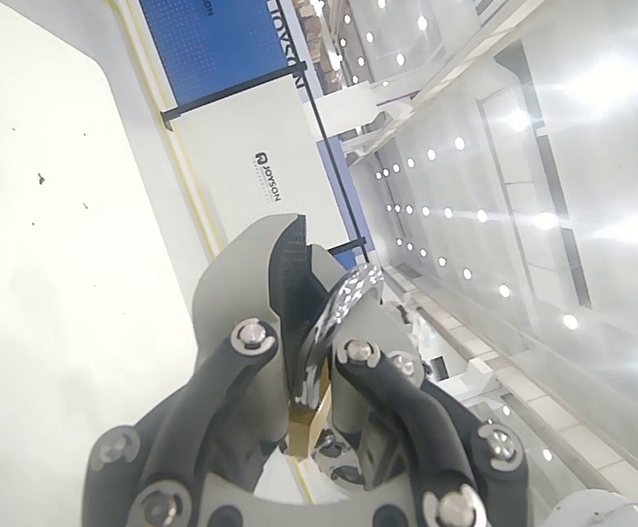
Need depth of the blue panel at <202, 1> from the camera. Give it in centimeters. It's about 288.4 cm away.
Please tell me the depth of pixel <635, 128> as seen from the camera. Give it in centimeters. It's roughly 396.2 cm from the lens.
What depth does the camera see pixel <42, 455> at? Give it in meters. The depth is 0.295 m.
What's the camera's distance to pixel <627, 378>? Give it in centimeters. I'd say 493.9 cm.
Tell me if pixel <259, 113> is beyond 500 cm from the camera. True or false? False
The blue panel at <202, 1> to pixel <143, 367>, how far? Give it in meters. Estimated: 3.276 m.
